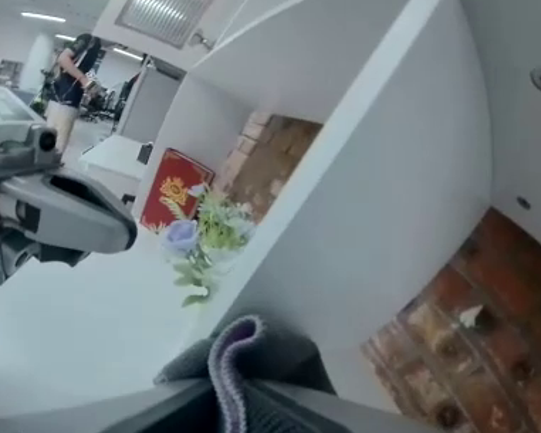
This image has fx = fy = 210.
What distance is pixel (x=148, y=425) from the camera at? Answer: around 4.0cm
What's the camera depth reading for pixel (x=374, y=365)? Answer: around 27.5cm
What's the distance between pixel (x=118, y=249) and pixel (x=374, y=365)? Answer: around 37.7cm
Compare the depth of pixel (x=331, y=246) and pixel (x=386, y=357). Which is farther? Answer: pixel (x=386, y=357)
Could you work out the distance between pixel (x=213, y=311) and pixel (x=331, y=246)? Answer: around 6.8cm
5.6cm: is pixel (x=213, y=311) farther than that from the camera? Return a boolean. Answer: true
